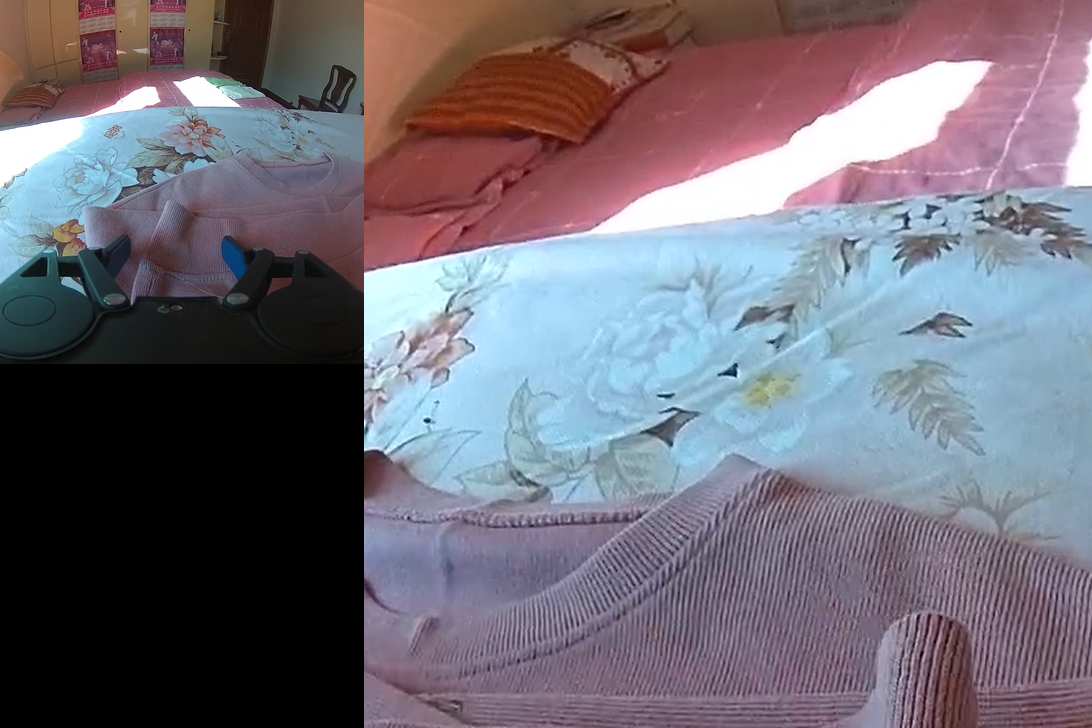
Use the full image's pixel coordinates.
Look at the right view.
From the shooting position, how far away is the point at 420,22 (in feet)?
6.338

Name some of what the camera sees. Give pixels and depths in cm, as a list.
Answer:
- pink sweater [612,703]: 22.6 cm

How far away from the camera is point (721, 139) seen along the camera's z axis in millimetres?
1489

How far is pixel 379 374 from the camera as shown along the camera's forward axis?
44.3 cm

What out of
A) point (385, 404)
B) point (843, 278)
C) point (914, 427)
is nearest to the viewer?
point (914, 427)

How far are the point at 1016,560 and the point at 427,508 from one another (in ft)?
0.663

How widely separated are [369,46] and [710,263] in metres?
1.670

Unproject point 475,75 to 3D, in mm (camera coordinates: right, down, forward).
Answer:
(-508, -577, 1825)

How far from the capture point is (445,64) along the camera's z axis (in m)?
2.010

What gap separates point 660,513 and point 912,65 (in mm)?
1277

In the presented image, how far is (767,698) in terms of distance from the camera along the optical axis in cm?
21.2

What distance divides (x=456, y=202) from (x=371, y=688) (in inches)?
56.71

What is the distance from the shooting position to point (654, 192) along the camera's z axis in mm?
1364

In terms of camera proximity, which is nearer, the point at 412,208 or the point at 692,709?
the point at 692,709

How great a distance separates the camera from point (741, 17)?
2422 mm

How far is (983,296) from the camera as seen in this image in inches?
13.03

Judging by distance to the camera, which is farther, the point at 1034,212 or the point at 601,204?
the point at 601,204

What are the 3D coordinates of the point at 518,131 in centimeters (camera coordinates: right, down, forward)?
(-38.7, -42.7, 170.3)
